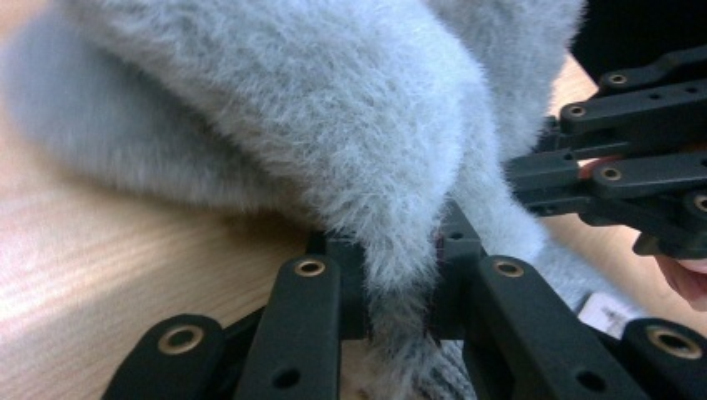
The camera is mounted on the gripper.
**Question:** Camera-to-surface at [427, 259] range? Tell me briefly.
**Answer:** Somewhere near 7.9 centimeters.

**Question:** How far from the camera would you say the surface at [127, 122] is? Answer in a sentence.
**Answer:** It's about 9.1 centimeters away.

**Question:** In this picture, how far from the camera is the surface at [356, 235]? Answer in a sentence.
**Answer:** It's about 8.2 centimeters away.

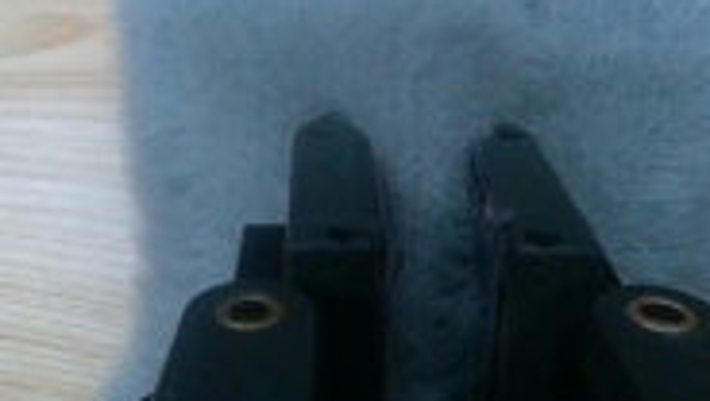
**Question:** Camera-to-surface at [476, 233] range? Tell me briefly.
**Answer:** Somewhere near 9.3 centimeters.

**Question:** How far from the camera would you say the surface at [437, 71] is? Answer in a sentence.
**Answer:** It's about 10.8 centimeters away.

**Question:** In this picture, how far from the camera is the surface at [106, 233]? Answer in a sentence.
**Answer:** It's about 17.3 centimeters away.

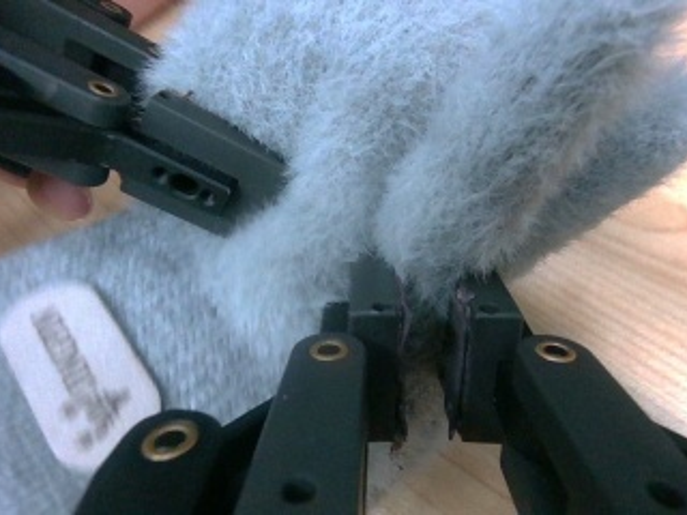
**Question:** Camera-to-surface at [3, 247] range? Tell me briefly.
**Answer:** Somewhere near 18.6 centimeters.

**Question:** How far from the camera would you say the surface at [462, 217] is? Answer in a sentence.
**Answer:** It's about 8.1 centimeters away.

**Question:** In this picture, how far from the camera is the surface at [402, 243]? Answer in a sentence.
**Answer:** It's about 8.7 centimeters away.

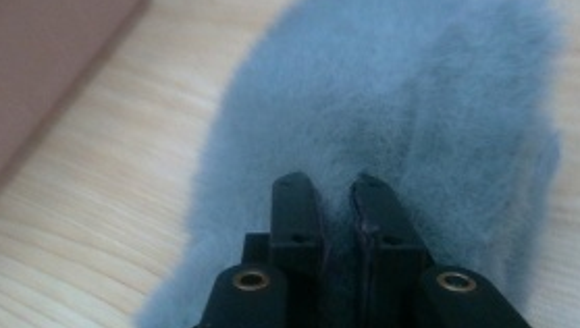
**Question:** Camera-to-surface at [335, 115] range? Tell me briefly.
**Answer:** Somewhere near 10.4 centimeters.

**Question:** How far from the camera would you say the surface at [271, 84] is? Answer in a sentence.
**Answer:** It's about 11.6 centimeters away.

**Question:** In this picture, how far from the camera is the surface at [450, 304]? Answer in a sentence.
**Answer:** It's about 6.4 centimeters away.

